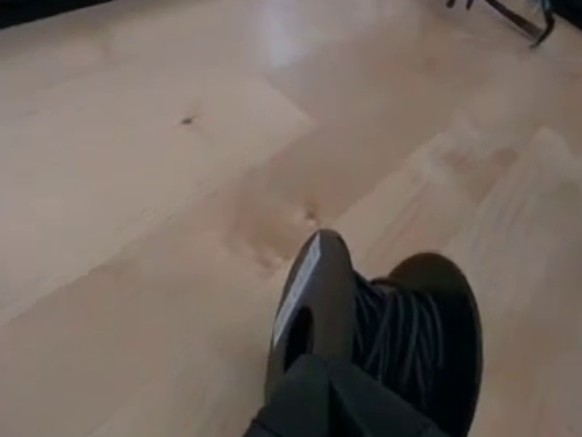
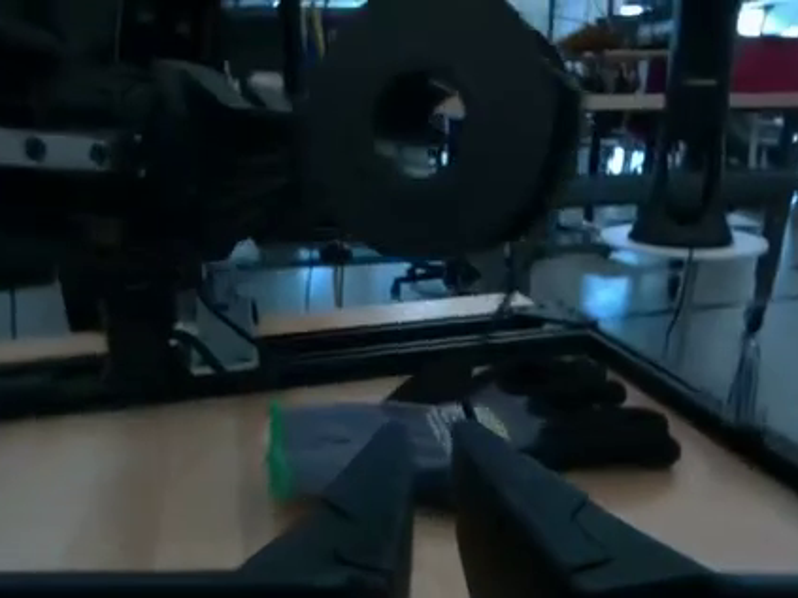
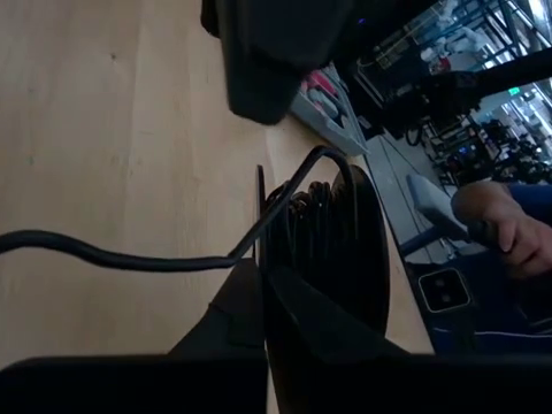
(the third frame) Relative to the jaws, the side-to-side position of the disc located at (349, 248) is 0.03 meters to the right.
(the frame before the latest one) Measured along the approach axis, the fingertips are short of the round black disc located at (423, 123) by 0.08 meters.
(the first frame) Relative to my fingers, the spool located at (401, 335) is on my right.
